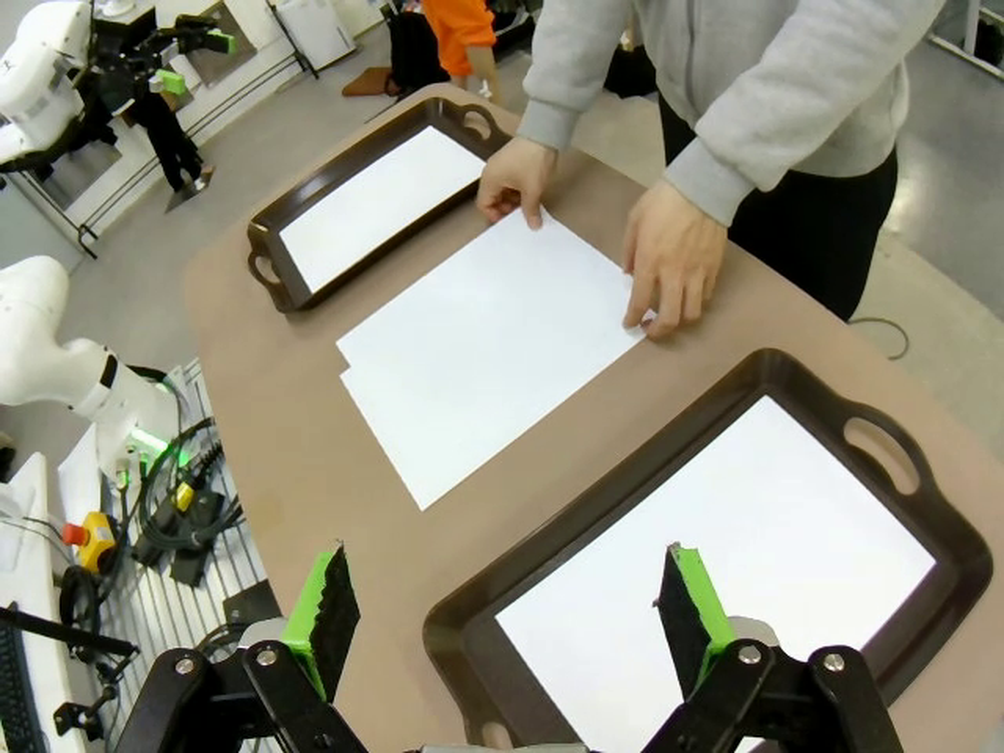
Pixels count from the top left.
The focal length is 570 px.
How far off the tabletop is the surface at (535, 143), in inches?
3.5 in
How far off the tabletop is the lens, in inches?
17.8 in
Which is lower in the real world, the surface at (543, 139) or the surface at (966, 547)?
the surface at (966, 547)
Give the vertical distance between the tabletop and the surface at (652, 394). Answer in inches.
0.0 in
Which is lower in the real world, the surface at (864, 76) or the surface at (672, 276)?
the surface at (672, 276)
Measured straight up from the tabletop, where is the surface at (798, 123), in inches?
7.0 in
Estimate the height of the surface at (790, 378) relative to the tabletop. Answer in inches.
0.7 in
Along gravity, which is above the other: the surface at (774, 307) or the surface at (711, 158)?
the surface at (711, 158)
